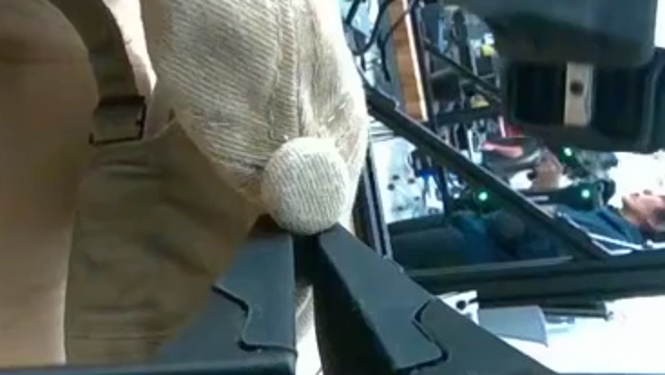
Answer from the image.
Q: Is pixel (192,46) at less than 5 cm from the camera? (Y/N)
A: N.
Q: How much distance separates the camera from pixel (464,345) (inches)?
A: 2.6 in or so.
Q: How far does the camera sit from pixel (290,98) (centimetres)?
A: 10.6 cm or so.
